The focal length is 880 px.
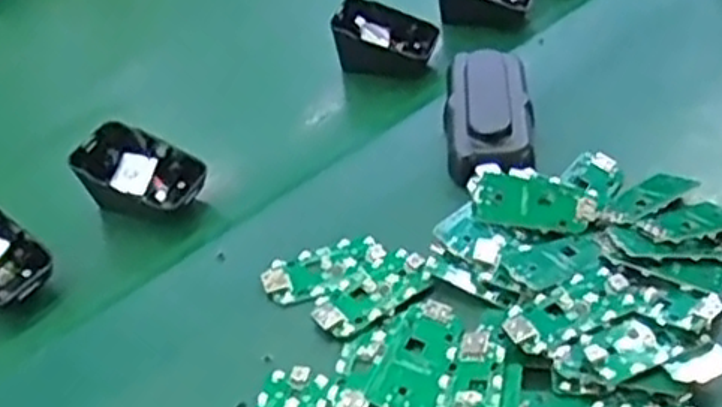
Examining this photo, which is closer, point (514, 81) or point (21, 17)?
point (514, 81)

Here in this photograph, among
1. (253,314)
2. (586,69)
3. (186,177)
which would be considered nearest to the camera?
(253,314)

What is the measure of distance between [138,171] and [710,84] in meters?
0.365

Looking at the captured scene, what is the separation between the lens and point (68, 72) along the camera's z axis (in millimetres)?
819

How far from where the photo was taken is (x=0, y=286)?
1.619ft

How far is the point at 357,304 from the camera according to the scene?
44.8cm

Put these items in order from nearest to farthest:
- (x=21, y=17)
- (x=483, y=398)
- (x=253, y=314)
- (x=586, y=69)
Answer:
(x=483, y=398) → (x=253, y=314) → (x=586, y=69) → (x=21, y=17)

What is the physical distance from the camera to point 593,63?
59.6 cm

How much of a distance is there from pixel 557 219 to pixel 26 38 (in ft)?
1.756

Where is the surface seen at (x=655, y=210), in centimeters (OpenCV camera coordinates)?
(15.8, 0.4, 45.8)

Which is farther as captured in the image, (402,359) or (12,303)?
(12,303)

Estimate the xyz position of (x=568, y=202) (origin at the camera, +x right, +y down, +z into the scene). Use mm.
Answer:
(114, 0, 473)

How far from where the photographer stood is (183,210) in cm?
53.7

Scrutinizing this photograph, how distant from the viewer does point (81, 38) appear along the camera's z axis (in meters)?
0.817

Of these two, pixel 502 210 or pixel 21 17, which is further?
pixel 21 17

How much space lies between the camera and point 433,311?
43.8cm

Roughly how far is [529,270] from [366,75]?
21.9 centimetres

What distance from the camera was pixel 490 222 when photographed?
468 mm

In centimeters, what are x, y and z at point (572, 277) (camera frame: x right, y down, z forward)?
(10.6, 3.7, 42.9)

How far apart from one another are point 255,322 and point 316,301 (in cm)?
3.2

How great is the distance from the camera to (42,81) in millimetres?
811

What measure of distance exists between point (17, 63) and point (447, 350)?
0.536 meters

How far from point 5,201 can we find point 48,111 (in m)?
0.087
